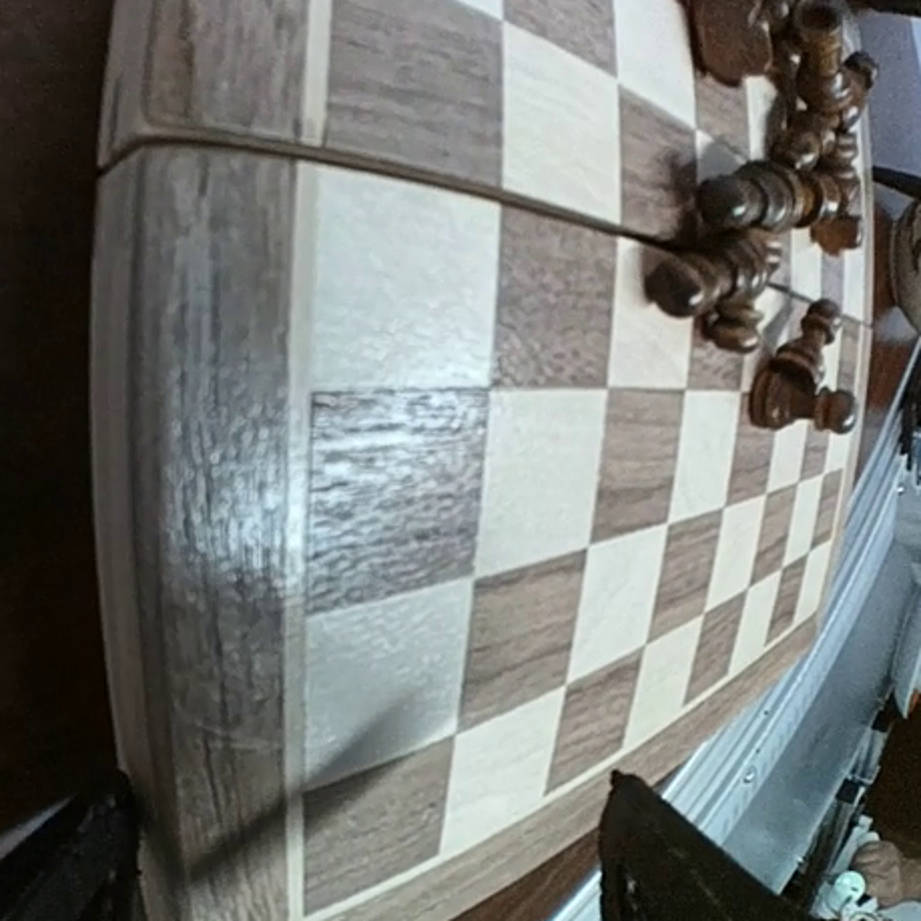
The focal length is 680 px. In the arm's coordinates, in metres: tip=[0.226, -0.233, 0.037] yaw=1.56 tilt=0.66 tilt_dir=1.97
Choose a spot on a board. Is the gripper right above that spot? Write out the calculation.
Board: pixel (408, 508)
Spot straight below the gripper: (335, 781)
Offset right in the picture ~ 0.012 m
Offset up in the picture ~ 0.045 m
Picture right, in the arm's axes = (cos(yaw), sin(yaw)) = (cos(1.56), sin(1.56)) = (0.011, 1.000)
Picture up, in the arm's axes = (-sin(yaw), cos(yaw)) = (-1.000, 0.011)
Move = offset right * picture right + offset up * picture up = 0.012 * (0.011, 1.000) + 0.045 * (-1.000, 0.011) = (-0.045, 0.012) m
Target = tip + move = (0.226, -0.233) + (-0.045, 0.012) = (0.181, -0.221) m
Length of the move = sqrt((-0.045)**2 + 0.012**2) = 0.047 m
Lined up (within 0.02 m)? 0.047 >= 0.02, so no
